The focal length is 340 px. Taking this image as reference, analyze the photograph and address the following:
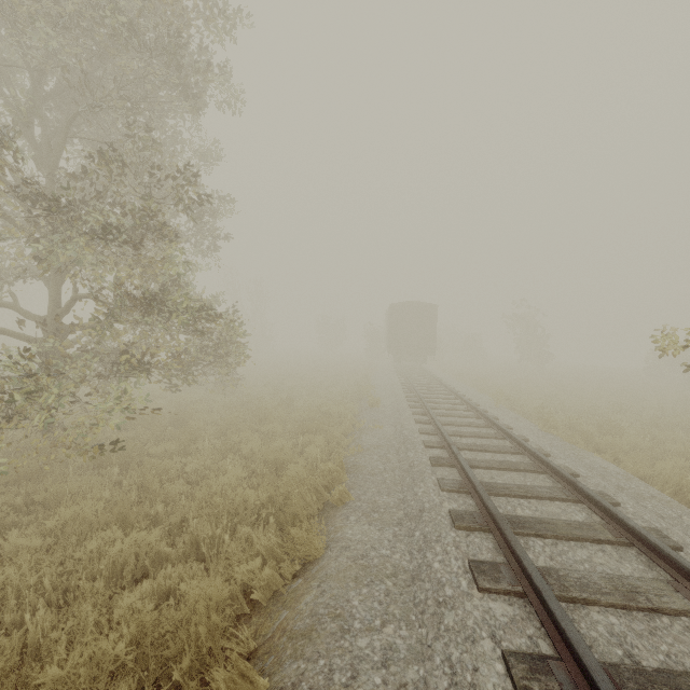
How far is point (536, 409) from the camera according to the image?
38.6 ft

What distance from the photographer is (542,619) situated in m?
2.77

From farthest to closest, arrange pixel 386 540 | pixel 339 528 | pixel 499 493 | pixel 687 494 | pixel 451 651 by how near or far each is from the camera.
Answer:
1. pixel 687 494
2. pixel 499 493
3. pixel 339 528
4. pixel 386 540
5. pixel 451 651

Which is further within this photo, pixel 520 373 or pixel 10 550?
pixel 520 373

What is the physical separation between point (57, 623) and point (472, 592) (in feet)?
12.6

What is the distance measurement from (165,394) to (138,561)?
10.4 metres

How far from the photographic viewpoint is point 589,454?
7820 millimetres

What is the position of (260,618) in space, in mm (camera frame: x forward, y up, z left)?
(3480, -2757, 854)

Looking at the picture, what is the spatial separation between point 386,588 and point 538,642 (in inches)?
51.3

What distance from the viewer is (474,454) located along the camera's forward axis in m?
6.96

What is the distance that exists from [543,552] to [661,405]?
49.1 feet

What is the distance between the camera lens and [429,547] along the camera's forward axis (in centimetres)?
388

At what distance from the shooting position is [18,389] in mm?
5305

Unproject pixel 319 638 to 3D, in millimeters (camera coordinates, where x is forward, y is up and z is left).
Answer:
(2807, -2390, 206)

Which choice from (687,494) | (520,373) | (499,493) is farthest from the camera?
(520,373)

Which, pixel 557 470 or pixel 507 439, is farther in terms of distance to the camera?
pixel 507 439

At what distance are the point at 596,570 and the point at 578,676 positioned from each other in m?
1.57

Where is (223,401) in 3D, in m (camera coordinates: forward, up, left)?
(11.91, -1.95, 4.19)

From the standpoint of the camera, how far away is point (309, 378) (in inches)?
759

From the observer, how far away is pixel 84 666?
257 cm

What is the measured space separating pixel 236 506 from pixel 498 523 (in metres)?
3.46

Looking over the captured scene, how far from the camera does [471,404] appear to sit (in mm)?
11188

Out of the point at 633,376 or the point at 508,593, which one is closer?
the point at 508,593
